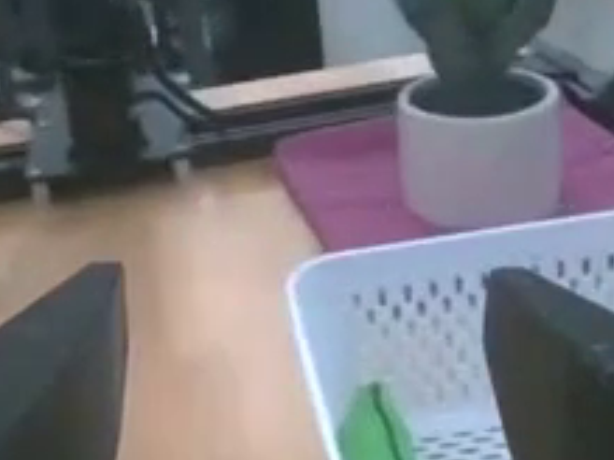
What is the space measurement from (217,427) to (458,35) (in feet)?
0.88

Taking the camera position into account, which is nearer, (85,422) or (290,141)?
(85,422)

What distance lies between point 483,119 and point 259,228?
0.534ft

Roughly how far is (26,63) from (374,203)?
0.879ft

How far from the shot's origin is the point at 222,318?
1.692 feet

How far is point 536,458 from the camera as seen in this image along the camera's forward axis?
0.320 feet

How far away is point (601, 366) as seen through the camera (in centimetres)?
8.4

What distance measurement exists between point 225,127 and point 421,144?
208 mm

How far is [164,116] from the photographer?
727 millimetres

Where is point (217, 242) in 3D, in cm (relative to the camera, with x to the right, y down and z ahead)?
(-6.0, 0.7, 59.6)

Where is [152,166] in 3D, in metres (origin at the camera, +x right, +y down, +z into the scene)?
(-0.119, -0.049, 0.690)

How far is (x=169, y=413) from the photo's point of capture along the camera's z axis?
1.454ft

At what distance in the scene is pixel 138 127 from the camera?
70.0cm

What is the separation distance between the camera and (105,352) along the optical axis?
8.6 cm

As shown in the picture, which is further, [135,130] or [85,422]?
[135,130]

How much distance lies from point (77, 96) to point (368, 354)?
371mm

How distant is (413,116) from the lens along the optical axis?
1.854 feet

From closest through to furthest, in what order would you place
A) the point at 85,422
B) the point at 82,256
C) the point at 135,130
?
the point at 85,422, the point at 82,256, the point at 135,130

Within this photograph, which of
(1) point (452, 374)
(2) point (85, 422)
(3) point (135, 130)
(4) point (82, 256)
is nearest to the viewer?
(2) point (85, 422)

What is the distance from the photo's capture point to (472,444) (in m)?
0.40

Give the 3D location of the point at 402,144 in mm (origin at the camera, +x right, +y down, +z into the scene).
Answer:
(60, -56, 590)

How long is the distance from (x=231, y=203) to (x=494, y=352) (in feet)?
1.79
